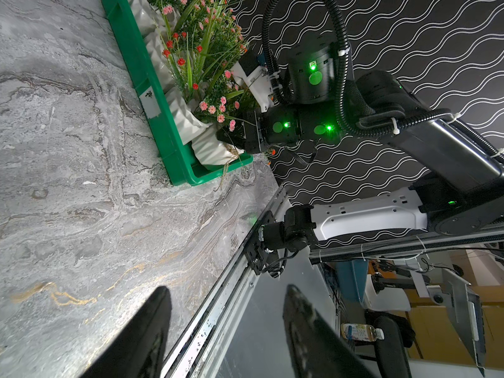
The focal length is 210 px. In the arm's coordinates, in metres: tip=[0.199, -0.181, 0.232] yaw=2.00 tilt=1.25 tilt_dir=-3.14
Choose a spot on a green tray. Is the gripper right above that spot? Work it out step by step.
Green tray: at (186, 169)
Going straight down, the gripper lands at: (58, 313)
Gap right in the picture ≈ 0.088 m
Gap up in the picture ≈ 0.187 m
Picture right, in the arm's axes = (cos(yaw), sin(yaw)) = (cos(2.00), sin(2.00)) = (-0.416, 0.909)
Picture up, in the arm's axes = (-sin(yaw), cos(yaw)) = (-0.909, -0.416)
Move = gap right × picture right + gap up × picture up = 0.088 × (-0.416, 0.909) + 0.187 × (-0.909, -0.416) = (-0.207, 0.002) m
New position = tip + move = (0.199, -0.181) + (-0.207, 0.002) = (-0.008, -0.179) m
Distance to move = √((-0.207)² + 0.002²) = 0.207 m
Lined up (within 0.02 m)? 0.207 ≥ 0.02, so no
